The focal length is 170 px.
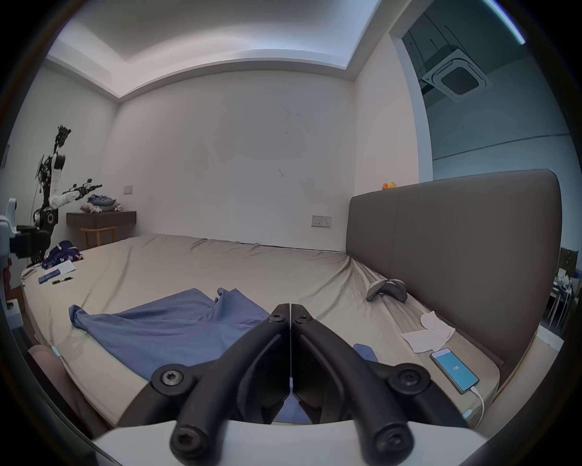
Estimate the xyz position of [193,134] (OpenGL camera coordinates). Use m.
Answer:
(-0.958, 0.971, -1.330)

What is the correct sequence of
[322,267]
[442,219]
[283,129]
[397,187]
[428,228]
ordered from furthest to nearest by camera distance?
[283,129] → [322,267] → [397,187] → [428,228] → [442,219]

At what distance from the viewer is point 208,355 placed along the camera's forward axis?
10.98 inches

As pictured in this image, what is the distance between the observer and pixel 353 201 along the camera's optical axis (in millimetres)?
1355

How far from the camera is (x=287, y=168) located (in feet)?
4.686

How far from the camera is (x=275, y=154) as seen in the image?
1.408 meters

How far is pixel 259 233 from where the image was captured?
149.1 cm

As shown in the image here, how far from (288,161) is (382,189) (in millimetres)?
839

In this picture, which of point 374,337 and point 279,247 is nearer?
point 374,337

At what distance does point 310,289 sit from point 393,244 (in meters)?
0.476

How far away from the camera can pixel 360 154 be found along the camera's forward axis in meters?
1.343

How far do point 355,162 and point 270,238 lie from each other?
1.045 m

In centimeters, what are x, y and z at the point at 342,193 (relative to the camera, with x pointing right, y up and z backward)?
(45.8, 36.1, -147.3)

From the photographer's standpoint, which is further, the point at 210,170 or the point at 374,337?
the point at 210,170

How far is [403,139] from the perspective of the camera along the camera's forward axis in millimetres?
736

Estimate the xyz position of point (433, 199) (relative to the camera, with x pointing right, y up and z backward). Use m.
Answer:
(0.546, 0.129, -0.504)

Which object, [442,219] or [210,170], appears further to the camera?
[210,170]

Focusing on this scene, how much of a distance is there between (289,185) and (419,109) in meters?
1.145

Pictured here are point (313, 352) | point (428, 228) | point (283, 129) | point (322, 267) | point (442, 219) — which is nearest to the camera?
point (313, 352)

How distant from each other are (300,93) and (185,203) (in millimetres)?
1540

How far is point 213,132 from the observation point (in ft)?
4.411

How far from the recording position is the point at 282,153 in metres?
1.409

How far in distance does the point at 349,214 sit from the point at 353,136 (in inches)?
30.18
